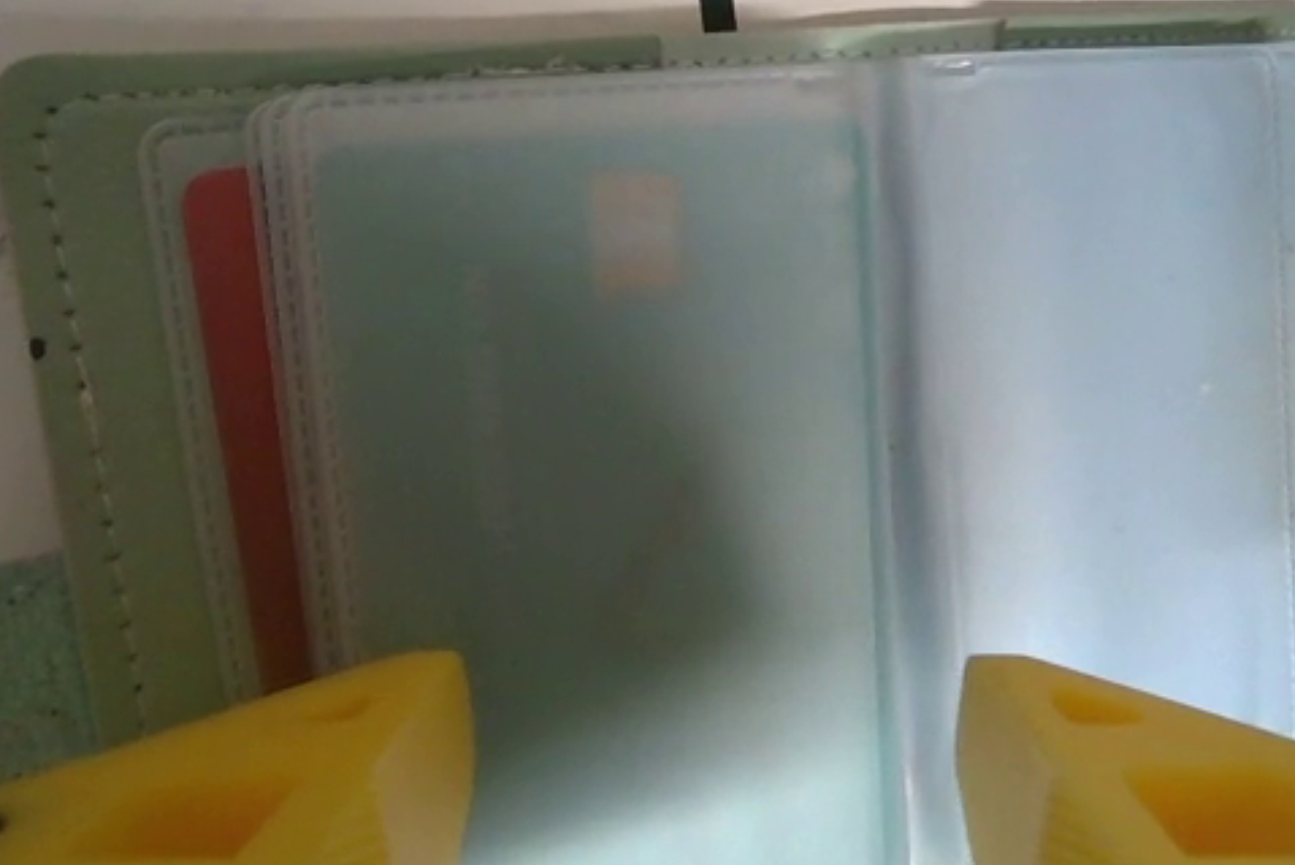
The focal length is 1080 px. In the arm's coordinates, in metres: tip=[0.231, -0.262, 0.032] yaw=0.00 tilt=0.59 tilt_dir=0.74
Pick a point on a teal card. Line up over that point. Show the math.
Teal card: at (567, 470)
Spot straight below the gripper: (663, 657)
Error right in the image ≈ -0.009 m
Error up in the image ≈ 0.019 m
Image right, in the arm's axes = (cos(yaw), sin(yaw)) = (cos(0.00), sin(0.00)) = (1.000, 0.000)
Image up, in the arm's axes = (-sin(yaw), cos(yaw)) = (0.000, 1.000)
Move = error right · image right + error up · image up = -0.009 · (1.000, 0.000) + 0.019 · (0.000, 1.000) = (-0.009, 0.019) m
Target = tip + move = (0.231, -0.262) + (-0.009, 0.019) = (0.222, -0.243) m
Distance to move = √((-0.009)² + 0.019²) = 0.021 m
Lined up to begin with (within 0.02 m)? 0.021 ≥ 0.02, so no
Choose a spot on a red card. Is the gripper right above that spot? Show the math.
Red card: at (218, 389)
Spot straight below the gripper: (663, 657)
Error right in the image ≈ -0.038 m
Error up in the image ≈ 0.028 m
Image right, in the arm's axes = (cos(yaw), sin(yaw)) = (cos(0.00), sin(0.00)) = (1.000, 0.000)
Image up, in the arm's axes = (-sin(yaw), cos(yaw)) = (0.000, 1.000)
Move = error right · image right + error up · image up = -0.038 · (1.000, 0.000) + 0.028 · (0.000, 1.000) = (-0.038, 0.028) m
Target = tip + move = (0.231, -0.262) + (-0.038, 0.028) = (0.193, -0.234) m
Distance to move = √((-0.038)² + 0.028²) = 0.047 m
Lined up (within 0.02 m)? 0.047 ≥ 0.02, so no
